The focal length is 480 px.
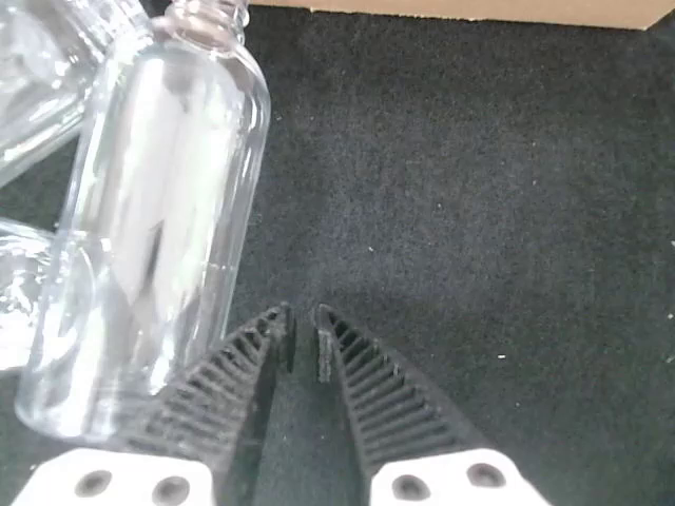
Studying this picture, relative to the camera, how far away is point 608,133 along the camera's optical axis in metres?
0.158

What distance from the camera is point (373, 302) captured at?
156 mm

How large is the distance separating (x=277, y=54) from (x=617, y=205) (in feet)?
0.401

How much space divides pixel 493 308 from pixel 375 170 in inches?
2.32

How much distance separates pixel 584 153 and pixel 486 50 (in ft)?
0.154

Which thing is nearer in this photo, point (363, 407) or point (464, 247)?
point (363, 407)

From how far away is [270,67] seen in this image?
0.162 metres

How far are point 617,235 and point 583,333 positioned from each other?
0.034 metres

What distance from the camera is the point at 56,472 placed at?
0.075 meters

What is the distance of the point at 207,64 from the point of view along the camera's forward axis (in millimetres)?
133

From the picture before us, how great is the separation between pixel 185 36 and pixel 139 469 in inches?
4.31

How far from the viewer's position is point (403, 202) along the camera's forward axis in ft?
0.518

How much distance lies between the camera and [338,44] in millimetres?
162

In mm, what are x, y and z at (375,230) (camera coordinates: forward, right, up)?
(158, 15, 6)

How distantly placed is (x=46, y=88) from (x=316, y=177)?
86 millimetres

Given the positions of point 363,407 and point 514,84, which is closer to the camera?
point 363,407

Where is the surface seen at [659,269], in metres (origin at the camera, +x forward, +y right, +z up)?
(0.154, 0.105, -0.007)

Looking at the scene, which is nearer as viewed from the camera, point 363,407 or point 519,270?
point 363,407

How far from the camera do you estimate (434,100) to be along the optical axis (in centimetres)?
16.0

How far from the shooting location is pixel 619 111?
0.158 m

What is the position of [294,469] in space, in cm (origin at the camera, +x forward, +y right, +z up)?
(14.4, -1.1, -6.7)
